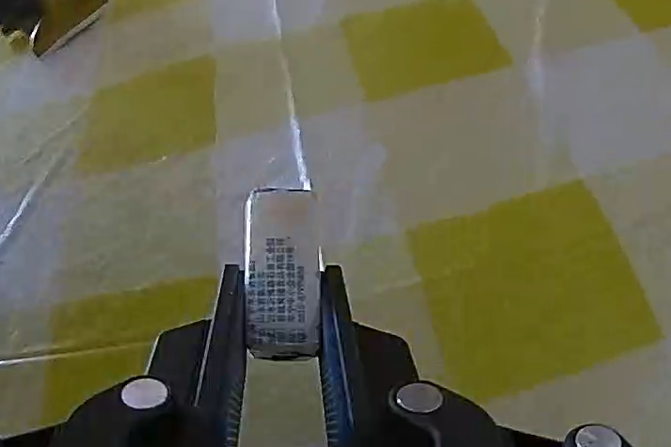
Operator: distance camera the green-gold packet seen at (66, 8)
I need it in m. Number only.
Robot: 0.290
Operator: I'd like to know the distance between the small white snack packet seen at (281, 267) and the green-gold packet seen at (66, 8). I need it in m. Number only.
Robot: 0.234
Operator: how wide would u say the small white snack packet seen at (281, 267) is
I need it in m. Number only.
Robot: 0.015
